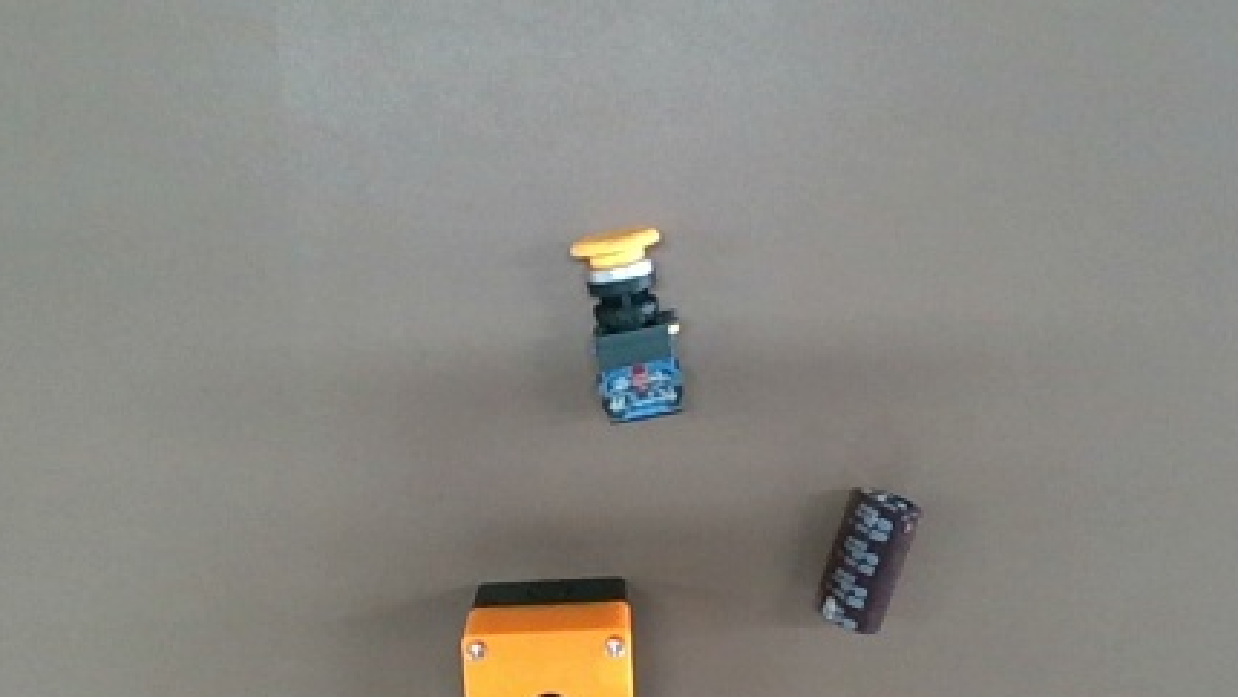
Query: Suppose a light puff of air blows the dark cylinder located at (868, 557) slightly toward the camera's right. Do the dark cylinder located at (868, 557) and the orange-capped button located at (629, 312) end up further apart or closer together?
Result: further apart
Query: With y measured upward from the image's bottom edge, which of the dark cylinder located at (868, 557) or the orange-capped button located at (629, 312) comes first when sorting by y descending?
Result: the orange-capped button
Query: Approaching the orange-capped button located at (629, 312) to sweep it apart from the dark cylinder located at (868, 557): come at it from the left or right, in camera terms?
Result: right
